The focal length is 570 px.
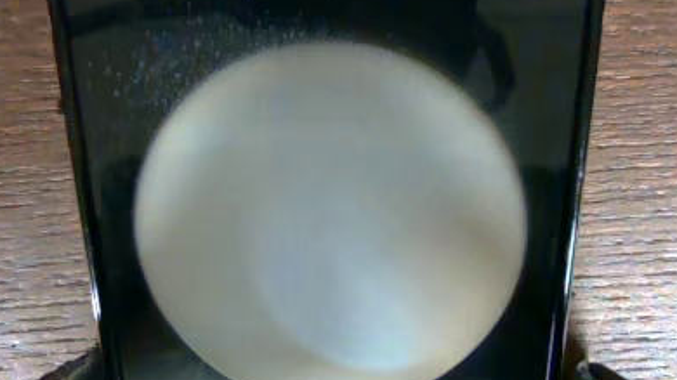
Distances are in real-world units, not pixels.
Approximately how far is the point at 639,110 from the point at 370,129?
0.041 meters

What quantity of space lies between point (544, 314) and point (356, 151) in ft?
0.131

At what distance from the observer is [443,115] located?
0.257 ft

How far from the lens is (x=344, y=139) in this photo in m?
0.079

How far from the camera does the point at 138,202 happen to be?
8.3 centimetres

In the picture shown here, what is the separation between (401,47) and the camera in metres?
0.077

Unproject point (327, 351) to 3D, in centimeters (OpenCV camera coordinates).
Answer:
(-0.2, 2.5, 8.7)

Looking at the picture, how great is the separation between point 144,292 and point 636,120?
7.8 centimetres

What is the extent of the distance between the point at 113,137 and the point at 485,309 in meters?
0.061

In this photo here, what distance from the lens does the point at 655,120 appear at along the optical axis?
0.271 ft

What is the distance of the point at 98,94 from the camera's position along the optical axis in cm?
8.0

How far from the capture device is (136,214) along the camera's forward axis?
8.3 centimetres

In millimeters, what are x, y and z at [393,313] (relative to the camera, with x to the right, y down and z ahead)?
(8, 19, 85)

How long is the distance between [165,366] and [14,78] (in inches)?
1.95

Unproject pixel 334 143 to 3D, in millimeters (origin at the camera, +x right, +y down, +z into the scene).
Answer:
(-1, -7, 79)

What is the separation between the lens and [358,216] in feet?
0.266

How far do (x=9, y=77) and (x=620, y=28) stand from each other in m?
0.089

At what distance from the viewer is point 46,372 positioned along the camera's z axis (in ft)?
0.323
